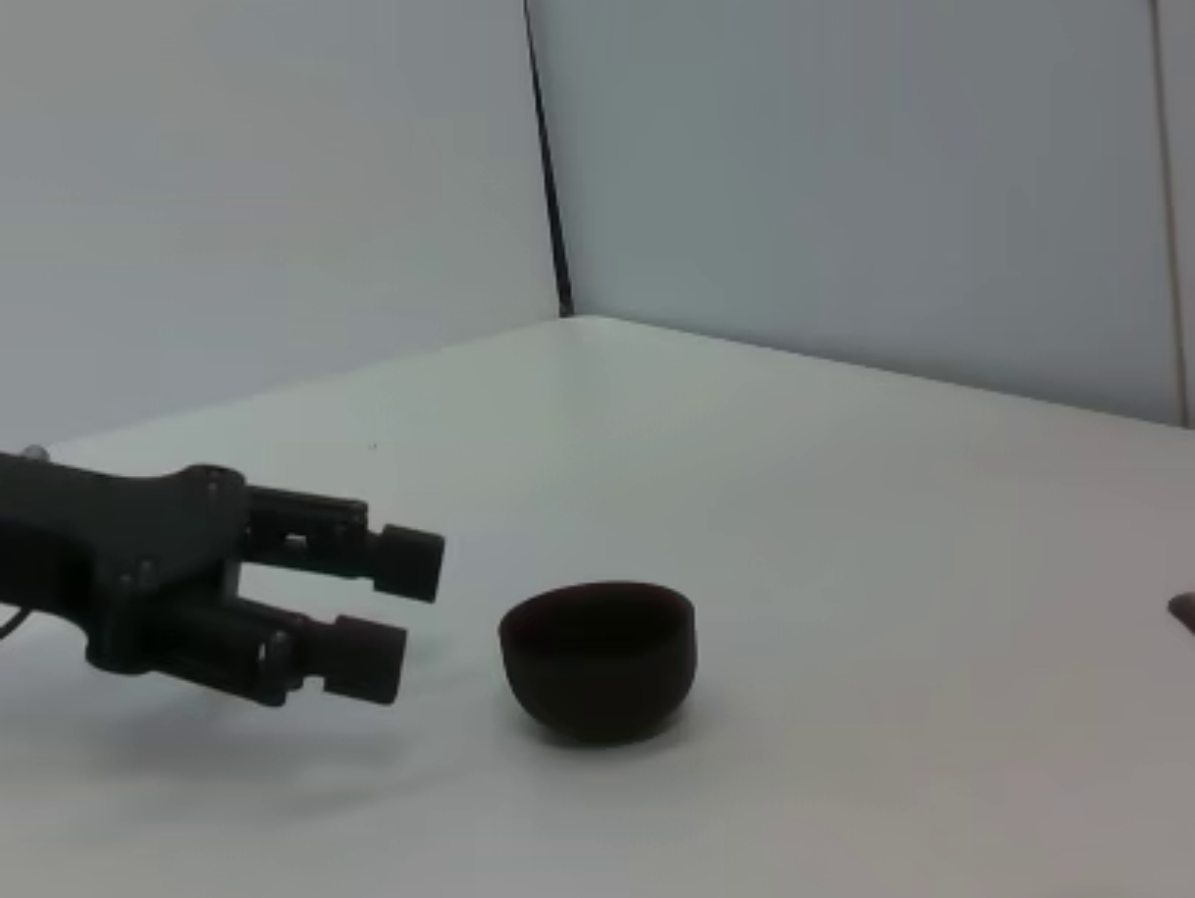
the teacup width estimate ... 49 mm.
the teacup depth estimate ... 478 mm.
